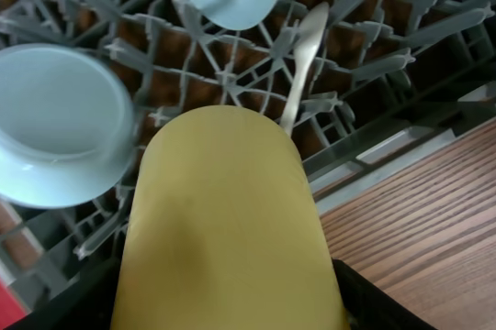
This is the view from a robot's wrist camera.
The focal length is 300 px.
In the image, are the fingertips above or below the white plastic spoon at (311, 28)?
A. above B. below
B
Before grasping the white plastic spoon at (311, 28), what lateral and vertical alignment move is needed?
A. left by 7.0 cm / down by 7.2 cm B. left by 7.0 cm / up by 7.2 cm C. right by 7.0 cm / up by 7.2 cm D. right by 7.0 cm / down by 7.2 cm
C
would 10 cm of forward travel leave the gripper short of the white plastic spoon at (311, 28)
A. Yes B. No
A
